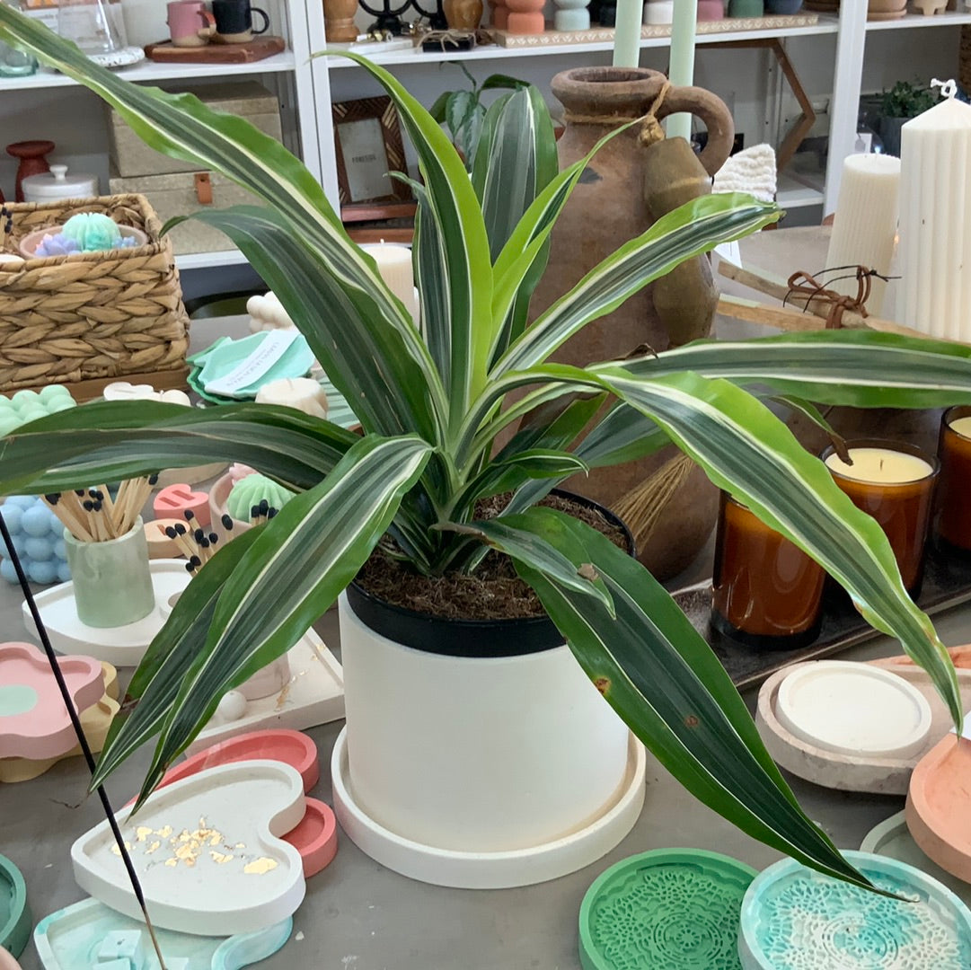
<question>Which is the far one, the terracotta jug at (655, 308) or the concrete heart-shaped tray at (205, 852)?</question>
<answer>The more distant is the terracotta jug.</answer>
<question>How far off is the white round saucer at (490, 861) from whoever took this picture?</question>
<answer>The camera is 936 mm from the white round saucer at (490, 861).</answer>
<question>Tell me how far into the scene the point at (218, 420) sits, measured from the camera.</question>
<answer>That's 872 mm.</answer>
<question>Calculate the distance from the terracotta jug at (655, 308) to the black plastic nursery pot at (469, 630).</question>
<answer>roughly 320 mm</answer>
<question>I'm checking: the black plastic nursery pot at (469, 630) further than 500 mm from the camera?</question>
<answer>yes</answer>
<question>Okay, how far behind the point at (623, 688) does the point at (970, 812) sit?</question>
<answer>Close to 142 mm.</answer>
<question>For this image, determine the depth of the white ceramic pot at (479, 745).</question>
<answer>Maybe 907 mm.</answer>
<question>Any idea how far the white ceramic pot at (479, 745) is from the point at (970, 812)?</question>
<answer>Around 283 mm, point to point.</answer>
